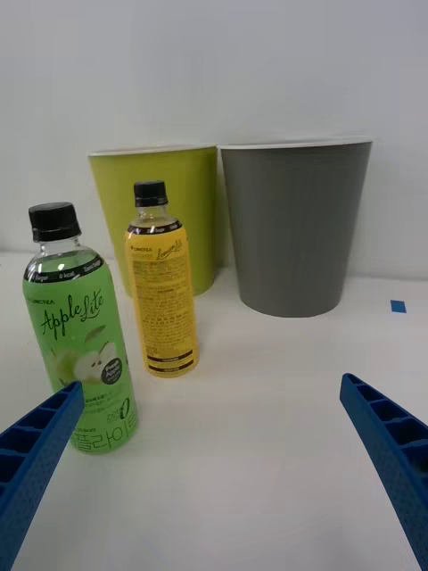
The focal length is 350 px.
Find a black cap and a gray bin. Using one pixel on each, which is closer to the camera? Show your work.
Black cap: pixel (51, 220), depth ≈ 23.2 cm
Gray bin: pixel (293, 225), depth ≈ 43.0 cm
Comparison: 23.2 < 43.0
Closer: black cap
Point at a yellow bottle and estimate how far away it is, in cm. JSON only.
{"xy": [156, 252], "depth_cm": 32.7}
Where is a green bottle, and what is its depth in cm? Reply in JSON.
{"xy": [70, 300], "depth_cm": 23.9}
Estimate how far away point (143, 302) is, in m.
0.353
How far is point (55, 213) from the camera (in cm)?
23.2
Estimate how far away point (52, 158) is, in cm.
70.3
